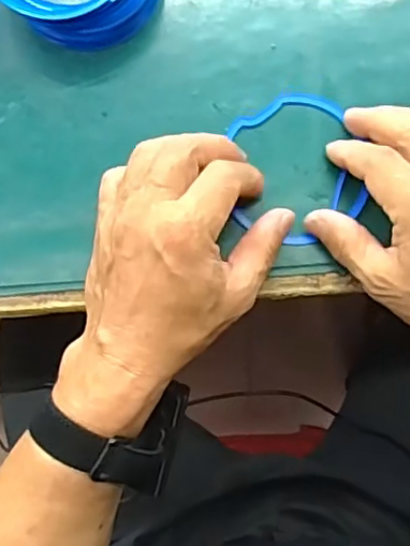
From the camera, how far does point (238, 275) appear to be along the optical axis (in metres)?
0.35

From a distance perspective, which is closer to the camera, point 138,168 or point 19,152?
point 138,168

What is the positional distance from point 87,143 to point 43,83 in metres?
0.05

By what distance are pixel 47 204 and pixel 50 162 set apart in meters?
0.03

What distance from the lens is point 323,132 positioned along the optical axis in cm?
39.3

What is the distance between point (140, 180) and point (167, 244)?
4.5 centimetres

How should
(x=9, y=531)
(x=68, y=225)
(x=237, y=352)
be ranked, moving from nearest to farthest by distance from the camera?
(x=9, y=531), (x=68, y=225), (x=237, y=352)

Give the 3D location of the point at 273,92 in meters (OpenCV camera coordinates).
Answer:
(0.043, -0.112, 0.396)

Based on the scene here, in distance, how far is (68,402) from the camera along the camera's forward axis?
0.34 meters

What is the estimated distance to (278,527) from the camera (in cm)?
45.3

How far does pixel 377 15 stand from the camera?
399 millimetres

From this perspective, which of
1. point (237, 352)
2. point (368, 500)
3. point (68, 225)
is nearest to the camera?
point (68, 225)

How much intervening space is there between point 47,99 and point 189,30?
0.10 meters

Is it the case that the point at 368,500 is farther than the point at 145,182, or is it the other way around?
the point at 368,500

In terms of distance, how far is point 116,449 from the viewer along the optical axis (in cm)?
33.4

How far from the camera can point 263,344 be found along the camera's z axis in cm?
117.0

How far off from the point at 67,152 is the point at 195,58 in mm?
101

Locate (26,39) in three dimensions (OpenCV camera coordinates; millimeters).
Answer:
(-114, -149, 408)

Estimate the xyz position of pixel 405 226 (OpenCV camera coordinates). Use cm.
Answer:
(10.4, -2.4, 32.7)

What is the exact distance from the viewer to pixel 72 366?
0.35 metres

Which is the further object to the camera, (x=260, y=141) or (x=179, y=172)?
(x=260, y=141)

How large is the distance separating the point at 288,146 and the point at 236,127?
34 millimetres

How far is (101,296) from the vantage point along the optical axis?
1.168 feet
